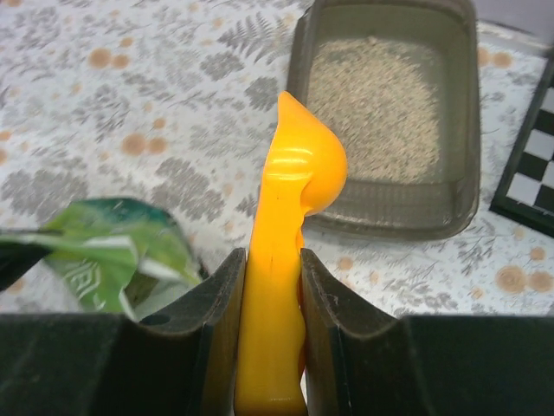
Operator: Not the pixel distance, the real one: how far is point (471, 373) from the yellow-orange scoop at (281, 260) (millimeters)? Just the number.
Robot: 104
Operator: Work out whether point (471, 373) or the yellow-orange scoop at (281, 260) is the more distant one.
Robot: yellow-orange scoop at (281, 260)
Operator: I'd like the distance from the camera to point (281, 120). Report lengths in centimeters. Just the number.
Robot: 20.0
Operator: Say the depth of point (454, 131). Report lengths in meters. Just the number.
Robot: 0.492
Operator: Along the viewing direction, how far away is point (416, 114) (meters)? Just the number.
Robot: 0.527
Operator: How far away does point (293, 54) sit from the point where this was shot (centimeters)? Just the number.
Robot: 48.7
